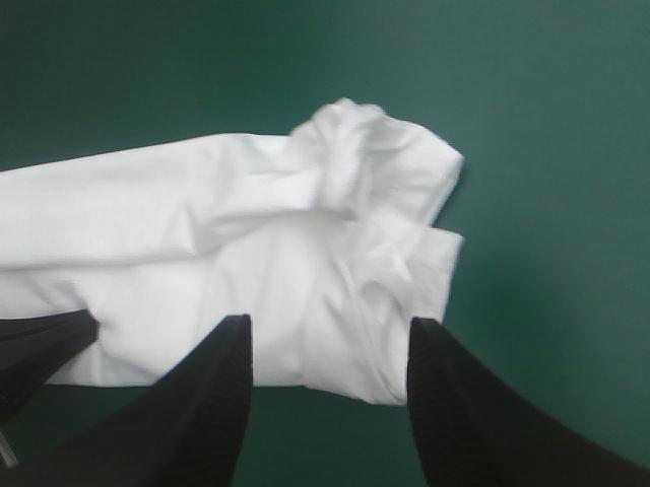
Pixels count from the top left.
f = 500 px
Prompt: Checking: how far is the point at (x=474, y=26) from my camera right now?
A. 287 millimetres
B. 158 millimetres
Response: A. 287 millimetres

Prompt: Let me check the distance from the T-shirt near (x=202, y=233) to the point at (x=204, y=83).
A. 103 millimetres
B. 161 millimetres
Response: A. 103 millimetres

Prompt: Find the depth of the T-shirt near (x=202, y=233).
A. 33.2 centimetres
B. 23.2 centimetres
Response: A. 33.2 centimetres

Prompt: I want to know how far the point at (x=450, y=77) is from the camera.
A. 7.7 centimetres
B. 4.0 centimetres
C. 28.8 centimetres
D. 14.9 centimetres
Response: C. 28.8 centimetres

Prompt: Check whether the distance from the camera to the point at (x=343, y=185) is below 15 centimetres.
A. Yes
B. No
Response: B. No

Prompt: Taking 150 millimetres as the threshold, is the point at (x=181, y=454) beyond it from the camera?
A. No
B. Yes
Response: A. No

